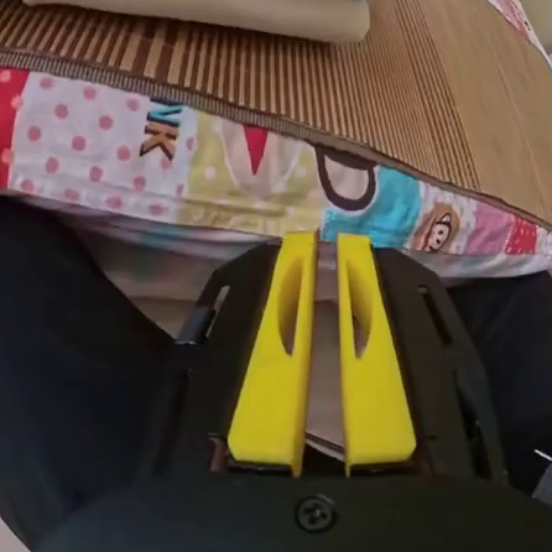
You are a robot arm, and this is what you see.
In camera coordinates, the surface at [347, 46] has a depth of 0.356 m.
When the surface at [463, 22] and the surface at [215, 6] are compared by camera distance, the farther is the surface at [463, 22].
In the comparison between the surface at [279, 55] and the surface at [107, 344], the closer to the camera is the surface at [107, 344].
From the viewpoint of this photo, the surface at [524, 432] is 0.393 m away.
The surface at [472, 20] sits 0.658 m from the camera.
